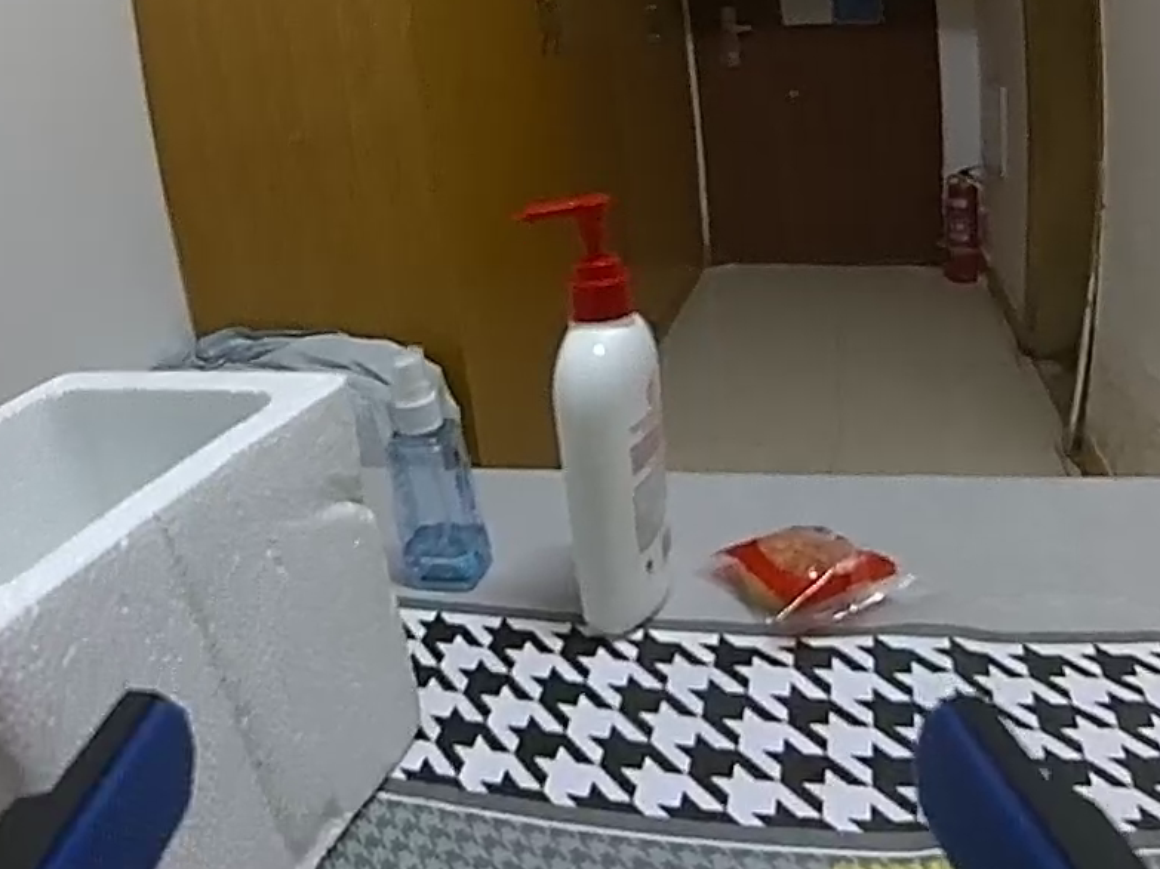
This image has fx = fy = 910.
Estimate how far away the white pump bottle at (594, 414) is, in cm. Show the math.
Real span ≈ 5.0 cm
Opposite edges: (554, 421), (663, 404)
Span in the image = √((663 − 554)² + (421 − 404)²) = 110 px
Depth = focal length × real span ÷ span in the image = 910 × 5.0 ÷ 110 = 41.4 cm
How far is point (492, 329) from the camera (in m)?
1.701
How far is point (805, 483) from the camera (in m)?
0.532
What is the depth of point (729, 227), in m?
3.825
